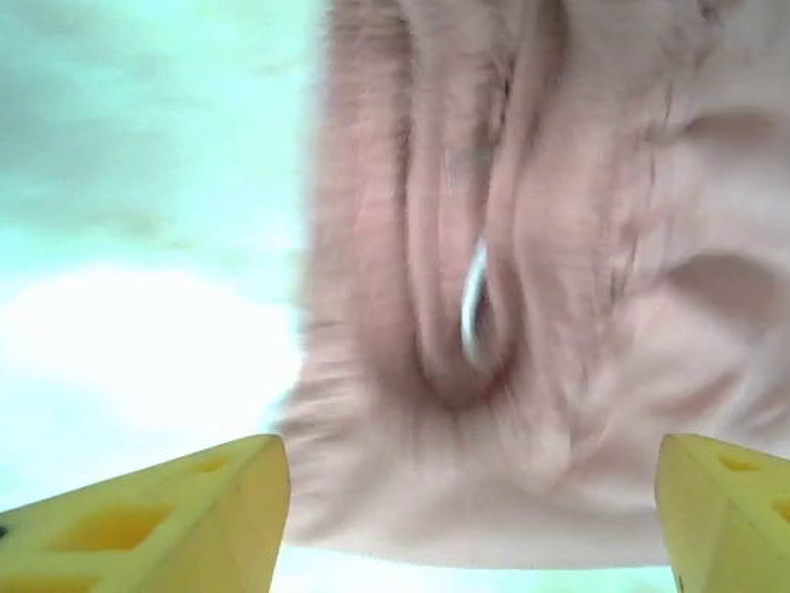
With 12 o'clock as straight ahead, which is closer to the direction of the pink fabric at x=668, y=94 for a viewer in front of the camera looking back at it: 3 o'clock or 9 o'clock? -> 9 o'clock.
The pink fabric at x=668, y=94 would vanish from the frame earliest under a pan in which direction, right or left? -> Left.
